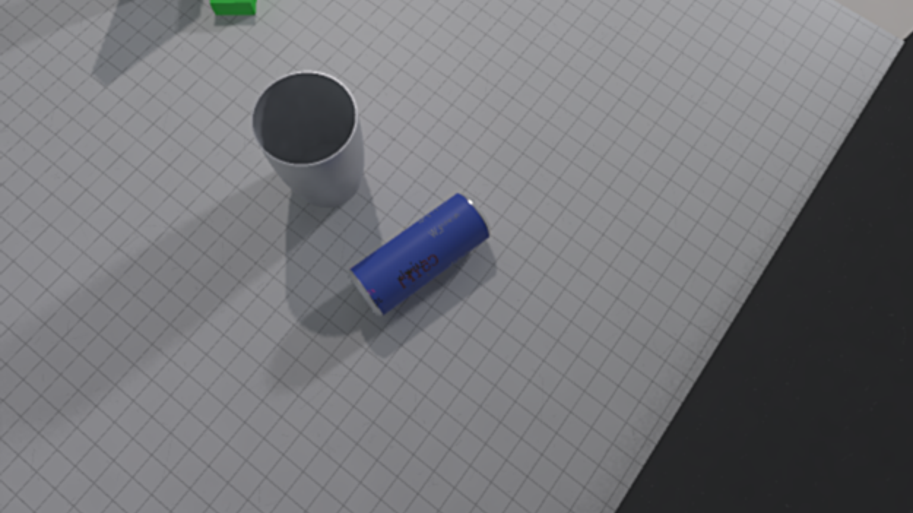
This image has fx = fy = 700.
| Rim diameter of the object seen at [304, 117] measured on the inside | 8.6 centimeters |
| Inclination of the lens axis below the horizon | 74 degrees |
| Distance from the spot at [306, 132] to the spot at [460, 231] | 18.7 centimeters |
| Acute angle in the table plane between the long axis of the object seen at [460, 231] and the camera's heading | 49 degrees |
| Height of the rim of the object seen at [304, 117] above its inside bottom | 12.6 centimeters |
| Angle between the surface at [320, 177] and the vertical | 1 degree |
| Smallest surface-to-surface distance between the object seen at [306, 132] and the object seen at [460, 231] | 6.1 centimeters |
